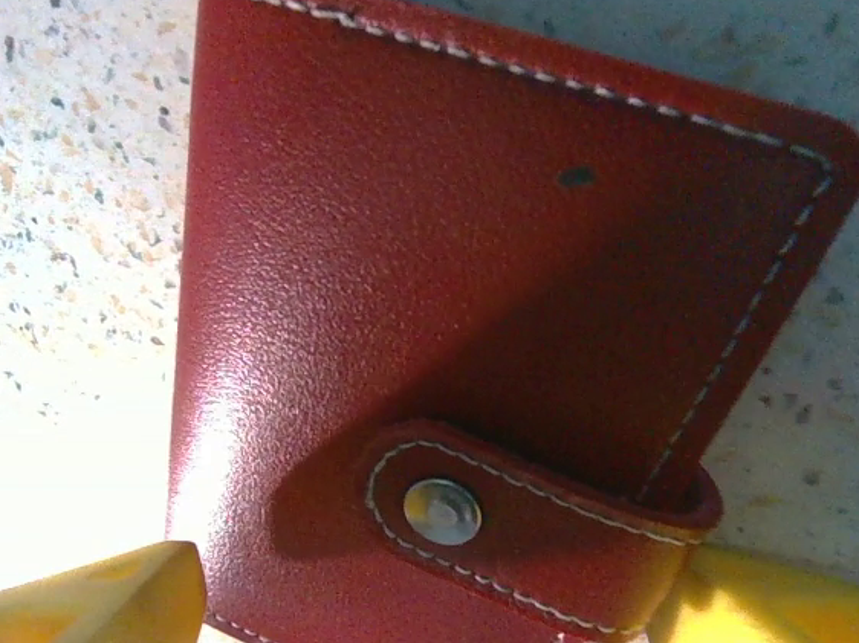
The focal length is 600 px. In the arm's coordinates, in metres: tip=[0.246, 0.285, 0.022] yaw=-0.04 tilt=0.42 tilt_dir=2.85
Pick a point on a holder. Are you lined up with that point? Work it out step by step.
Holder: pixel (456, 252)
Where the gripper would land: (420, 571)
Error right in the image ≈ 0.008 m
Error up in the image ≈ 0.052 m
Image right, in the arm's axes = (cos(yaw), sin(yaw)) = (cos(-0.04), sin(-0.04)) = (0.999, -0.040)
Image up, in the arm's axes = (-sin(yaw), cos(yaw)) = (0.040, 0.999)
Move = error right * image right + error up * image up = 0.008 * (0.999, -0.040) + 0.052 * (0.040, 0.999) = (0.010, 0.052) m
New position = tip + move = (0.246, 0.285) + (0.010, 0.052) = (0.256, 0.337) m
Length of the move = sqrt(0.010^2 + 0.052^2) = 0.053 m
Lined up (within 0.02 m)? 0.053 >= 0.02, so no
